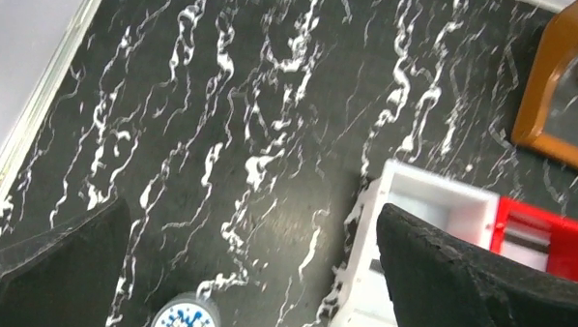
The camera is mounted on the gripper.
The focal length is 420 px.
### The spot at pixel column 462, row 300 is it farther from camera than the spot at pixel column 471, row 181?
no

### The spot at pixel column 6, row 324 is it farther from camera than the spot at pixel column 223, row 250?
no

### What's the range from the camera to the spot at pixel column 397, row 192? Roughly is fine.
498 mm

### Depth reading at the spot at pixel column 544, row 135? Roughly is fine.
516 mm

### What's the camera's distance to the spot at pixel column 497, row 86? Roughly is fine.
552 mm

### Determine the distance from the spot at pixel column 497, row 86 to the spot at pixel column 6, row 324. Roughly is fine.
589 mm

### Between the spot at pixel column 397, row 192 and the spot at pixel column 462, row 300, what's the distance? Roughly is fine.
418 mm

